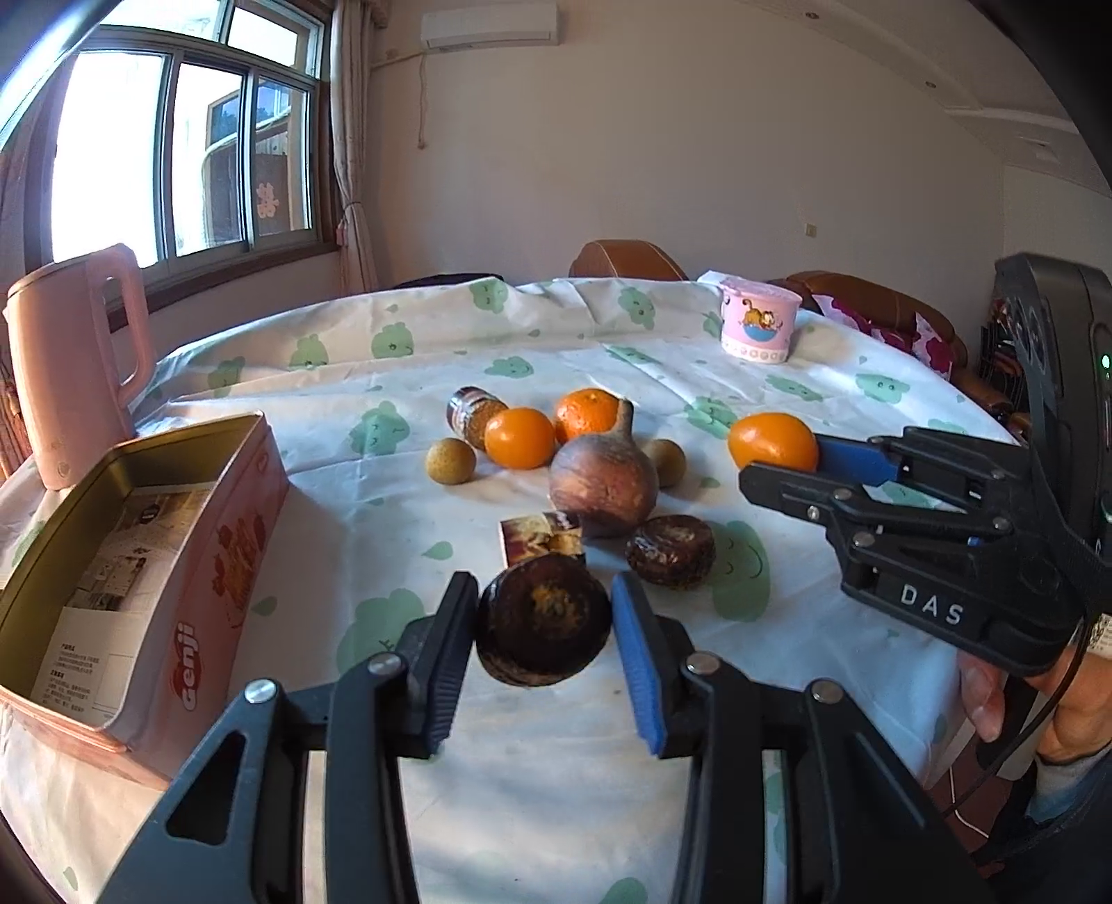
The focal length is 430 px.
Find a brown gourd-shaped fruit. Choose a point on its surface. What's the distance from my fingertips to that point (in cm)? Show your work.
Where the fingertips would meet: pixel (543, 586), depth ≈ 13.1 cm
Brown gourd-shaped fruit: pixel (600, 478), depth ≈ 17.3 cm
Forward = object depth − fingertip depth = 17.3 − 13.1 = 4.2 cm
Right of the fingertips ≈ 2.3 cm
Down from the fingertips ≈ -3.4 cm
Straight-line distance = √(forward² + right² + down²) = √(4.2² + 2.3² + (-3.4)²) = 5.9 cm
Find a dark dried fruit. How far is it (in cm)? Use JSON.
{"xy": [542, 619], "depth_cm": 10.5}
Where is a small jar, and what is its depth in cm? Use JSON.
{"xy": [472, 406], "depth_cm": 24.3}
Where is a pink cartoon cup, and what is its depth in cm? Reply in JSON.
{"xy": [758, 312], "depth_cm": 40.3}
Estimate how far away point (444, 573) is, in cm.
17.3
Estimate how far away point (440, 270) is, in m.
2.318
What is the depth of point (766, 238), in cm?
214.8
